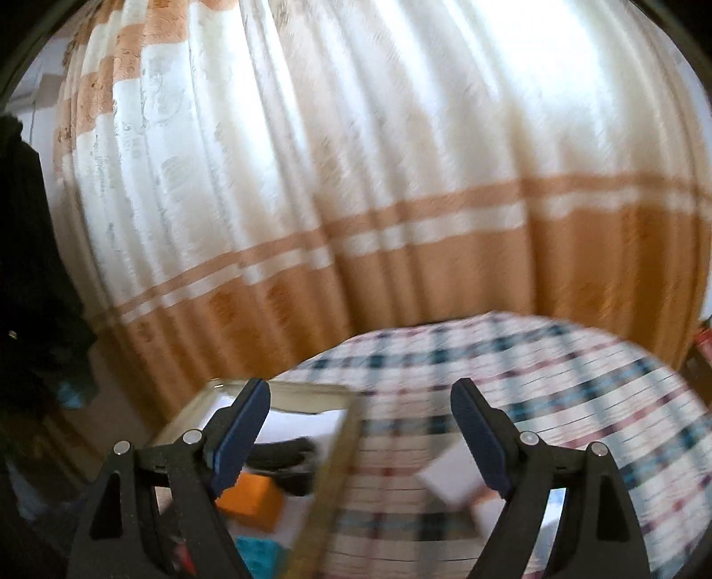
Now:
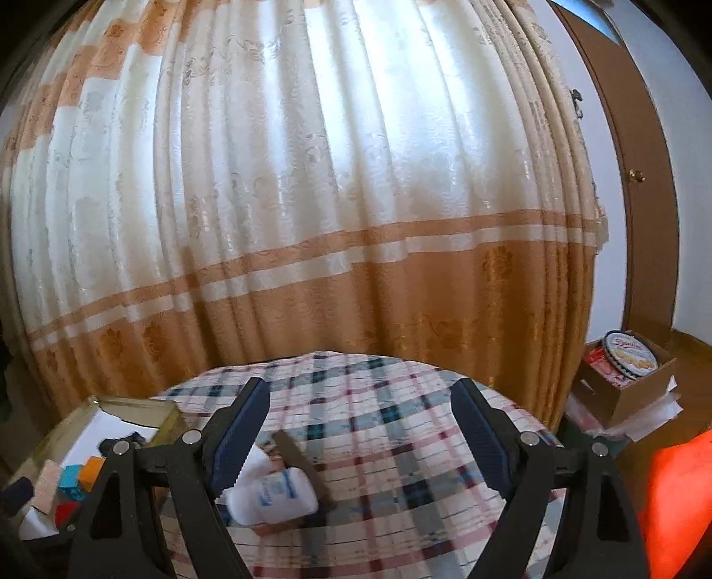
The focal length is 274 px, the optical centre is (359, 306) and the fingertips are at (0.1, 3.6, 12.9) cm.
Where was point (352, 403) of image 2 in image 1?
[546, 377]
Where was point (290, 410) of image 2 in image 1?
[481, 385]
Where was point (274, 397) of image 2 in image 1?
[453, 368]
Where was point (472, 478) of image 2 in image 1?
[662, 460]
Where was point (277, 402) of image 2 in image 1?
[459, 375]
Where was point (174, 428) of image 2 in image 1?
[351, 415]
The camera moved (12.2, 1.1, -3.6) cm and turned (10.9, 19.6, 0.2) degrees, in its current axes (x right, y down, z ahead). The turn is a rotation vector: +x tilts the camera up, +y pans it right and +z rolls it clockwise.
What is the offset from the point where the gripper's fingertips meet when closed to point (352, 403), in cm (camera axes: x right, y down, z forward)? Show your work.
Same point in image 1: (546, 377)
Lens distortion: too large to triangulate
Depth by eye ≈ 30.5 cm
Right of the camera ≈ -0.8 cm
Down from the camera ≈ 11.2 cm
From the fingertips = (right, down, depth) - fingertips = (-0.8, 11.2, 30.5) - (0.1, 3.6, 12.9) = (-0.9, 7.6, 17.6) cm
Would closing now pinch that exact spot? no
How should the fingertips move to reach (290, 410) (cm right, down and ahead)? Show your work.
Same point in image 1: (481, 385)
Lens distortion: too large to triangulate
Depth by eye ≈ 31.1 cm
Right of the camera ≈ -8.3 cm
Down from the camera ≈ 12.6 cm
From the fingertips = (right, down, depth) - fingertips = (-8.3, 12.6, 31.1) - (0.1, 3.6, 12.9) = (-8.4, 9.0, 18.2) cm
Would closing now pinch that exact spot? no
